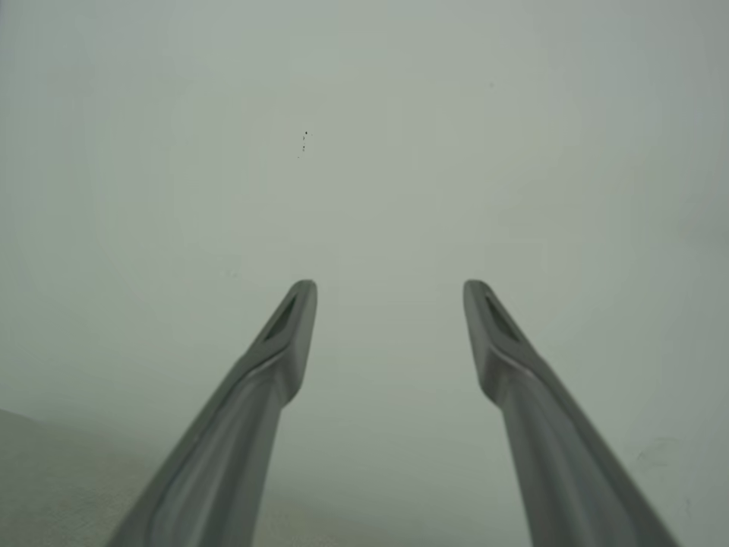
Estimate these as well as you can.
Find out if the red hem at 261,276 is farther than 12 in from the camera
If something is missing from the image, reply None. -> None
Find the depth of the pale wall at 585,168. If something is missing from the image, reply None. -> 22.1 in.
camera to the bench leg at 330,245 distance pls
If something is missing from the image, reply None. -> None
